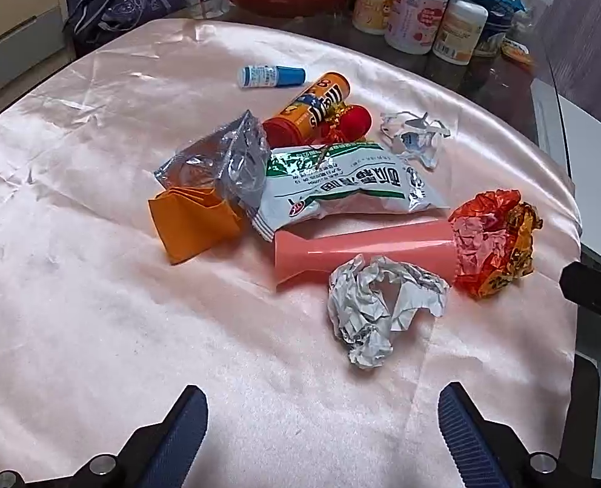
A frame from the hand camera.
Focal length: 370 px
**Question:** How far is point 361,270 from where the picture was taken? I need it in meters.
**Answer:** Maybe 0.163 meters.

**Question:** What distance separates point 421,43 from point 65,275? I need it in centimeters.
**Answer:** Best guess: 42.9 centimeters.

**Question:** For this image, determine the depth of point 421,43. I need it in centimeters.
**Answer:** Looks like 38.7 centimeters.

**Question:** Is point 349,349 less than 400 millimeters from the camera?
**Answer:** Yes

